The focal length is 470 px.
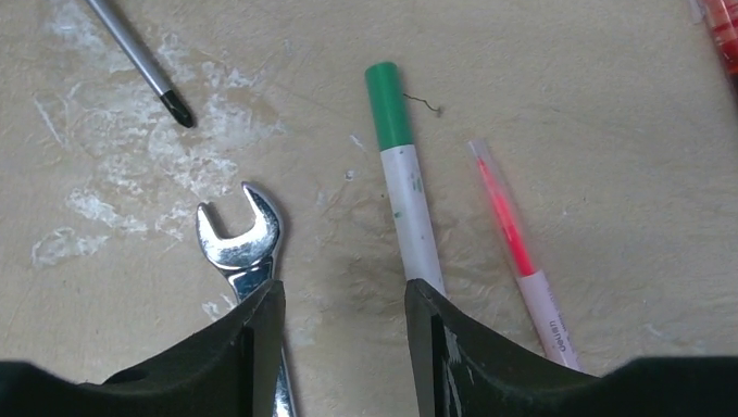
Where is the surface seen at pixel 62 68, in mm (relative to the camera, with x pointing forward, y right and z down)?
(180, -120, -55)

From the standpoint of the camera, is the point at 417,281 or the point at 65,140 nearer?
the point at 417,281

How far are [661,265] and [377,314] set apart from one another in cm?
10.7

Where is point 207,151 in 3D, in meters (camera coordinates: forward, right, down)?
(0.179, -0.062, -0.022)

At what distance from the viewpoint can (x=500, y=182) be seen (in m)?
0.17

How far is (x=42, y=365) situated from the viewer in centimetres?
18.5

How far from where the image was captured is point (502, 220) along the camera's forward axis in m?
0.17

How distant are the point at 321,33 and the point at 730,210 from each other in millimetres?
164

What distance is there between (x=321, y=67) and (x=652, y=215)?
0.13 meters

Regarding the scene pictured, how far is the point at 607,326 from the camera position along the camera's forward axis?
0.585 feet

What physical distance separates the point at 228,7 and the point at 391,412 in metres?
0.17

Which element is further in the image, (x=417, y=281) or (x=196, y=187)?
(x=196, y=187)

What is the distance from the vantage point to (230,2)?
0.580ft

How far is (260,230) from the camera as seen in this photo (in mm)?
175

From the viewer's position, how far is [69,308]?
18.4 cm

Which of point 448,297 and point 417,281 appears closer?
point 417,281

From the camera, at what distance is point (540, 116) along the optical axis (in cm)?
17.6

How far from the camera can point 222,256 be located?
175 mm

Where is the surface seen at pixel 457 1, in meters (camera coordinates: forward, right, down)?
(0.175, 0.032, -0.076)

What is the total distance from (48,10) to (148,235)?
0.315 feet

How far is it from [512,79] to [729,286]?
11.0cm
